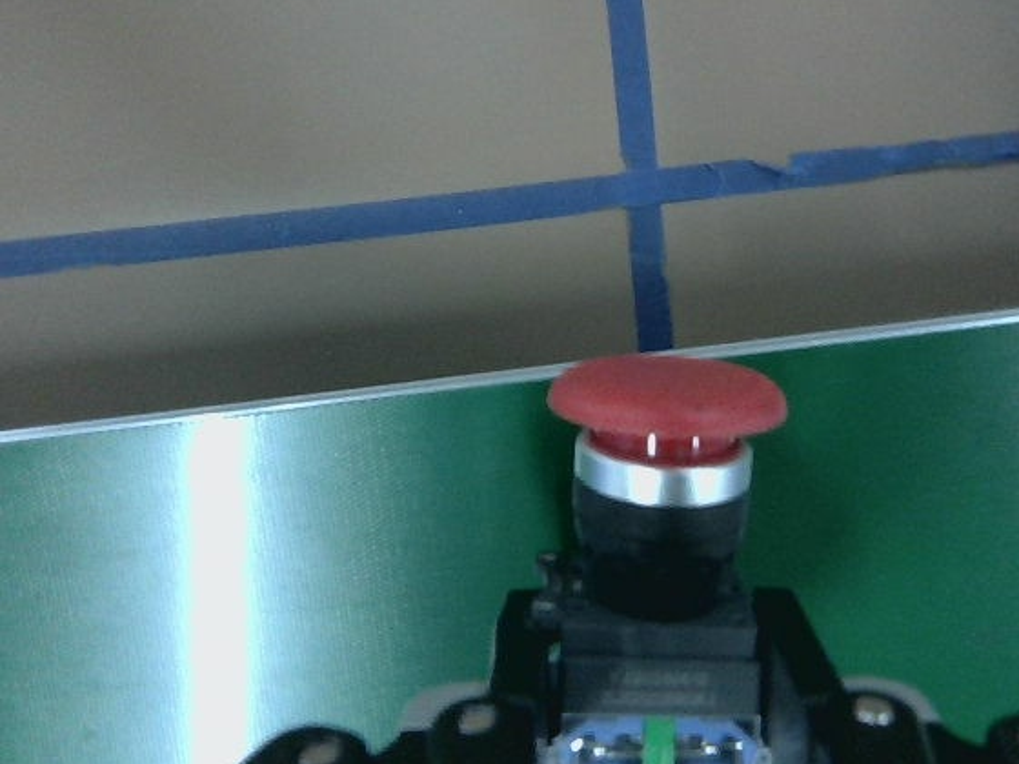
Taking its longest dimension, the red-capped button at (x=648, y=408) measures about 4.3 centimetres.
Looking through the camera, the red-capped button at (x=648, y=408) is about 14.5 centimetres away.
